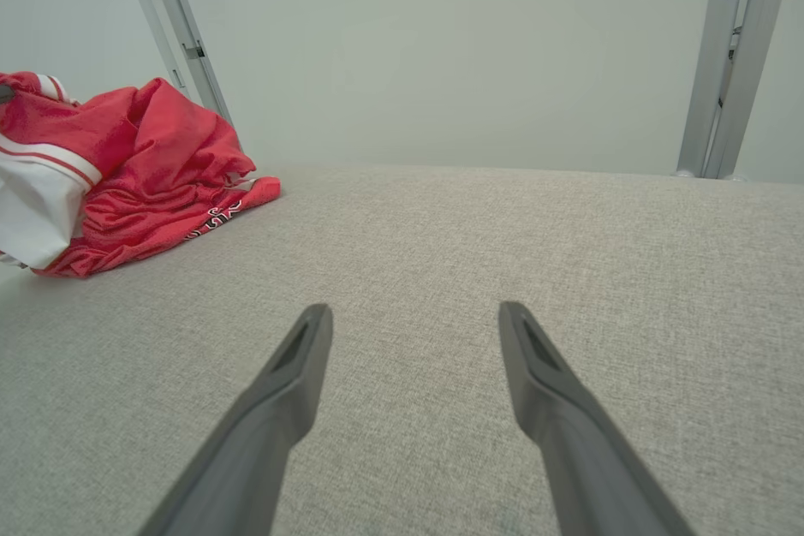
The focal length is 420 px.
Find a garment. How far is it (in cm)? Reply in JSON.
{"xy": [86, 183], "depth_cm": 32.1}
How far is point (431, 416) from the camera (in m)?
0.178
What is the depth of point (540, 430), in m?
0.083
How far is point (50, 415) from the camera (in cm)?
22.9
